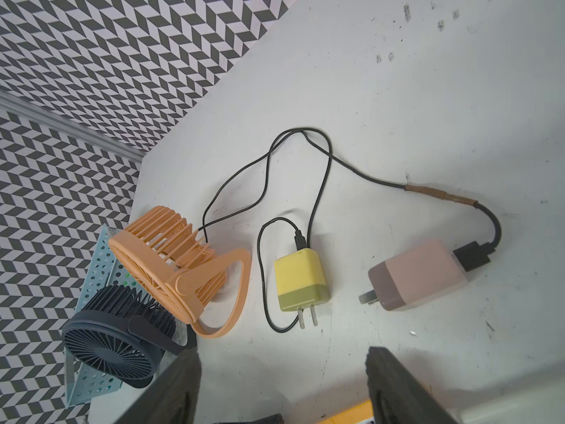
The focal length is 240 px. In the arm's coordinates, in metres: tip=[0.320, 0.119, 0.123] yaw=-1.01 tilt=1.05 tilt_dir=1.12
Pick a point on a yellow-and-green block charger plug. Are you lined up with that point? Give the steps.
Yellow-and-green block charger plug: at (301, 279)
Going straight down, the gripper lands at: (379, 339)
Error right in the image ≈ -0.045 m
Error up in the image ≈ 0.041 m
Image right, in the arm's axes = (cos(yaw), sin(yaw)) = (cos(-1.01), sin(-1.01)) = (0.532, -0.847)
Image up, in the arm's axes = (-sin(yaw), cos(yaw)) = (0.847, 0.532)
Move = error right × image right + error up × image up = -0.045 × (0.532, -0.847) + 0.041 × (0.847, 0.532) = (0.011, 0.060) m
New position = tip + move = (0.320, 0.119) + (0.011, 0.060) = (0.331, 0.179) m
Length of the move = √(0.011² + 0.060²) = 0.061 m
Lined up (within 0.02 m)? 0.061 ≥ 0.02, so no
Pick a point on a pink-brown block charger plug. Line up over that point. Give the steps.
Pink-brown block charger plug: at (421, 279)
Going straight down, the gripper lands at: (379, 339)
Error right in the image ≈ 0.041 m
Error up in the image ≈ 0.033 m
Image right, in the arm's axes = (cos(yaw), sin(yaw)) = (cos(-1.01), sin(-1.01)) = (0.532, -0.847)
Image up, in the arm's axes = (-sin(yaw), cos(yaw)) = (0.847, 0.532)
Move = error right × image right + error up × image up = 0.041 × (0.532, -0.847) + 0.033 × (0.847, 0.532) = (0.050, -0.017) m
New position = tip + move = (0.320, 0.119) + (0.050, -0.017) = (0.370, 0.102) m
Length of the move = √(0.050² + (-0.017)²) = 0.053 m
Already lined up (within 0.02 m)? 0.053 ≥ 0.02, so no
